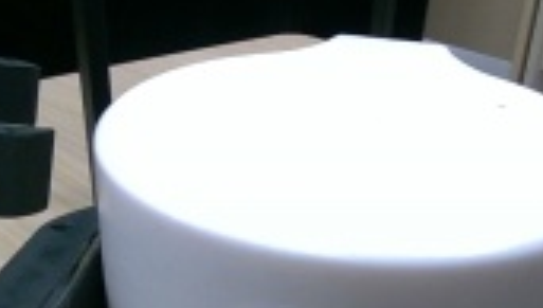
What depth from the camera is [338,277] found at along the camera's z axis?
0.061 metres

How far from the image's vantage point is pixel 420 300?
0.201ft

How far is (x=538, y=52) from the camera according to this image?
1.407 m

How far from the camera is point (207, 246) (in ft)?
0.209

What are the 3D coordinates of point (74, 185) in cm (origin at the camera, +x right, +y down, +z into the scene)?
(-11.1, 1.8, 38.7)

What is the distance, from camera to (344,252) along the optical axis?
0.060 meters

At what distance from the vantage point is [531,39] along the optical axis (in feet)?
4.549

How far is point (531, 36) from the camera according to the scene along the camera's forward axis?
1385 mm

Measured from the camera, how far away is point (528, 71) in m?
1.405

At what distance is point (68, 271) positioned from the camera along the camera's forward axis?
0.082 meters
